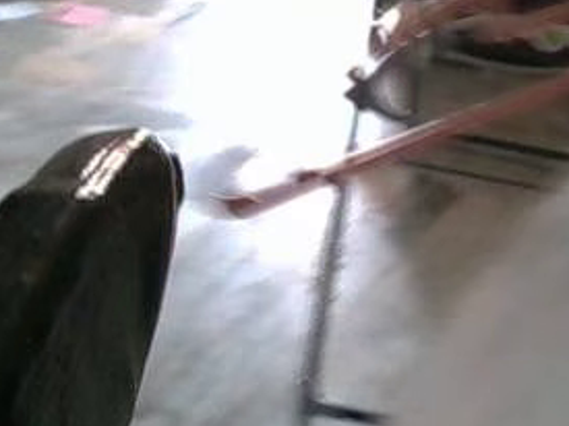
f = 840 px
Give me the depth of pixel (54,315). roughly 6.8 centimetres
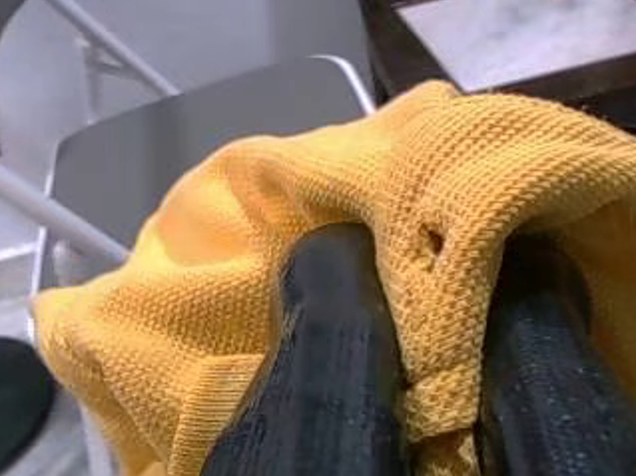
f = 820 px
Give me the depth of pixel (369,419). roughly 6.2 centimetres
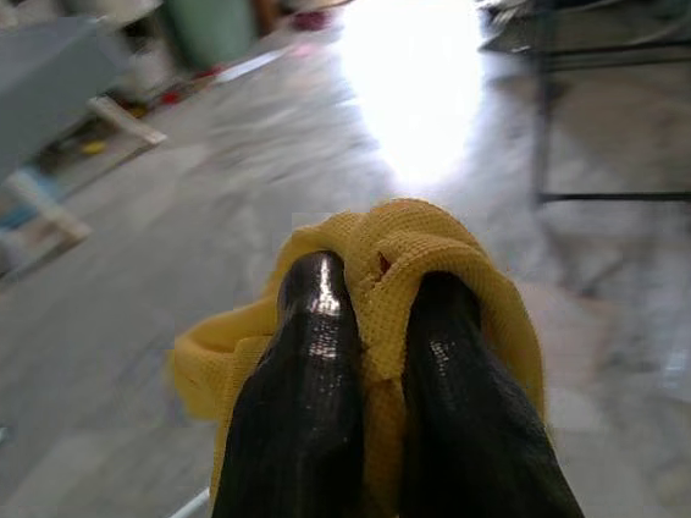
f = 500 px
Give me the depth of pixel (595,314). roughly 96.2 centimetres
